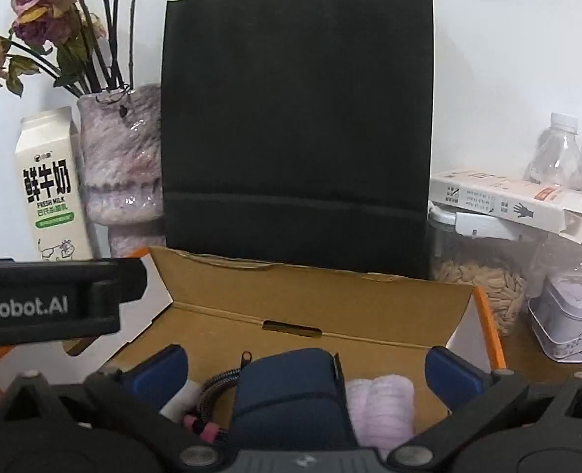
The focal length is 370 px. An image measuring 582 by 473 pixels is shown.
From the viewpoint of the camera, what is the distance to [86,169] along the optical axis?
0.357 m

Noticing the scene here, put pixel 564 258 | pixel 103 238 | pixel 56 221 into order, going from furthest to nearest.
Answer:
pixel 103 238 > pixel 56 221 > pixel 564 258

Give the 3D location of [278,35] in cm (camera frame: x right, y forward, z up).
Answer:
(-1.2, 27.6, 17.1)

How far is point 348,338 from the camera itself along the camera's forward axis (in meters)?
0.327

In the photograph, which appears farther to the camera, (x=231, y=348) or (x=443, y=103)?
(x=443, y=103)

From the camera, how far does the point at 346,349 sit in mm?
313

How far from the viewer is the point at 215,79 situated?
1.000 feet

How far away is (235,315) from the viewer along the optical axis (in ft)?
1.184

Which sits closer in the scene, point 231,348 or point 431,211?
point 431,211

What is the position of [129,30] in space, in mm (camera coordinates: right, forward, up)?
(-224, 410, 287)

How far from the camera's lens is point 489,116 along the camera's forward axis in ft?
1.116

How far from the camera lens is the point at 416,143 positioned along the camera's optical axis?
10.33 inches

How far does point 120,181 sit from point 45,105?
342mm

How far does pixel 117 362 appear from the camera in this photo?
0.294 metres

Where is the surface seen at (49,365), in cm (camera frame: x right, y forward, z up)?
(-19.4, 23.2, -9.8)

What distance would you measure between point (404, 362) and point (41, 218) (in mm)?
415

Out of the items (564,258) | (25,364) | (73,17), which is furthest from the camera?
(564,258)

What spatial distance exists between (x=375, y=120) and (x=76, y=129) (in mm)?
324

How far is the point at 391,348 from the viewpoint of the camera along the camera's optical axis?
12.23 inches

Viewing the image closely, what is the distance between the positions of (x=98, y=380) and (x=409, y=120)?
259mm

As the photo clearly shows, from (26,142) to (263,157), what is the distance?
0.925 feet

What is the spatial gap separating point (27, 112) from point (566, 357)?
2.839 feet

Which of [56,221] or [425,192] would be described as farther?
[56,221]
